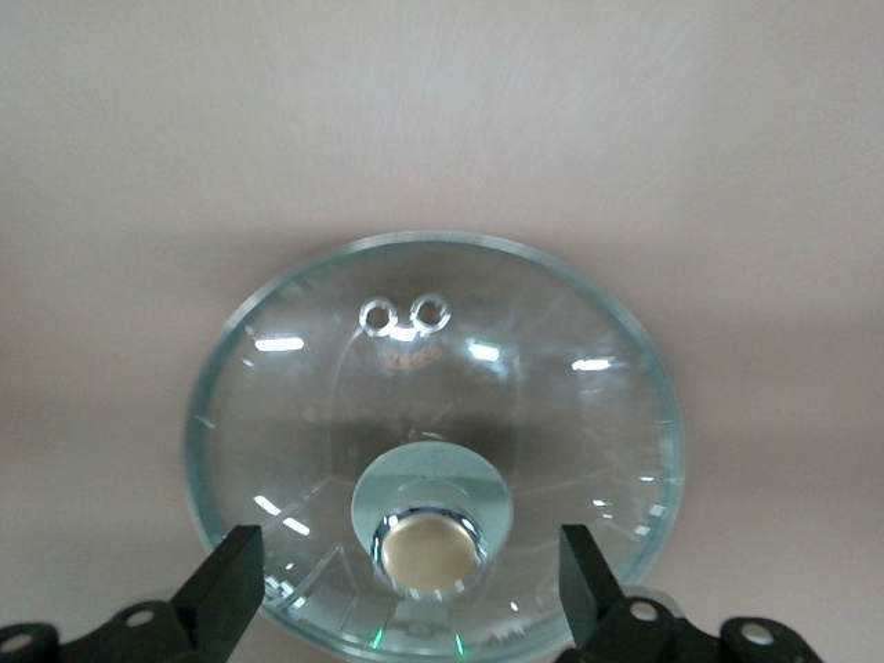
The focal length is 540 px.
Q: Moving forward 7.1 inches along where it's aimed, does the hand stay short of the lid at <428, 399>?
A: No.
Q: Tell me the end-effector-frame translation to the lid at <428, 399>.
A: Right: 0.1 inches, up: 1.0 inches, forward: 3.7 inches.
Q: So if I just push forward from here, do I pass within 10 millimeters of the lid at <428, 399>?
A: No.
